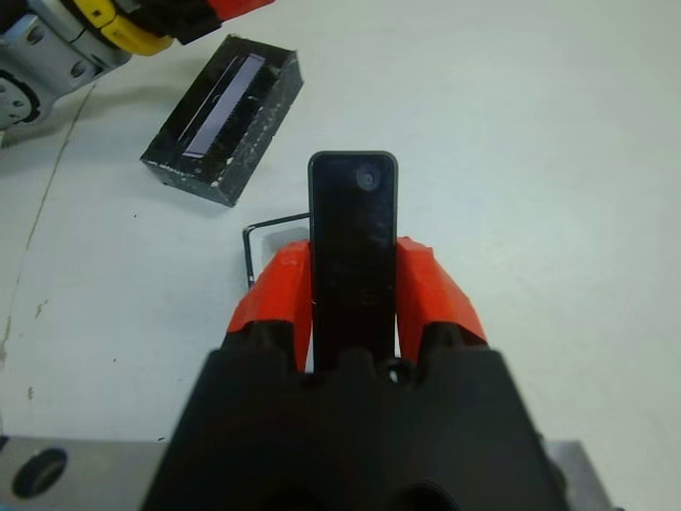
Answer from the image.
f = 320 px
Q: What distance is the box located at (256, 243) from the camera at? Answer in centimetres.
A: 18.6 cm, roughly.
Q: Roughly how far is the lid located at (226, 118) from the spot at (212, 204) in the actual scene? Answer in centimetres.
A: I get 5.4 cm.
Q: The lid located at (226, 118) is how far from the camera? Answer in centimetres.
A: The camera is 19.9 cm from the lid located at (226, 118).
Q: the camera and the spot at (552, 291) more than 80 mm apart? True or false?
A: True.
